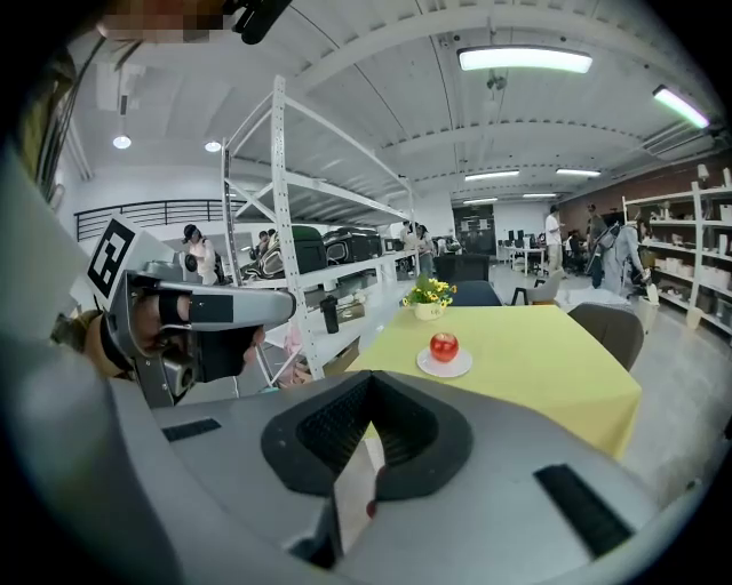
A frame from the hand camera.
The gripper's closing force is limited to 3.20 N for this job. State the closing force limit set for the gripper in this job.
3.20 N
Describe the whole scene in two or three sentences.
A wide fisheye view shows a large indoor workspace with a white ceiling, bright lights and metal shelving on both sides. In front of the grey gripper is a table with a yellow cloth, holding a red apple on a white plate and a pot of yellow flowers. Several people and some chairs are visible in the background.
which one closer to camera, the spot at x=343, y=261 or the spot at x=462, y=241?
It looks like the spot at x=343, y=261 is nearer.
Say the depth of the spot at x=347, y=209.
I'd say 50.2 inches.
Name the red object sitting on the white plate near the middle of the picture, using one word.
Apple
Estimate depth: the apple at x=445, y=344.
It's 17.0 inches away.
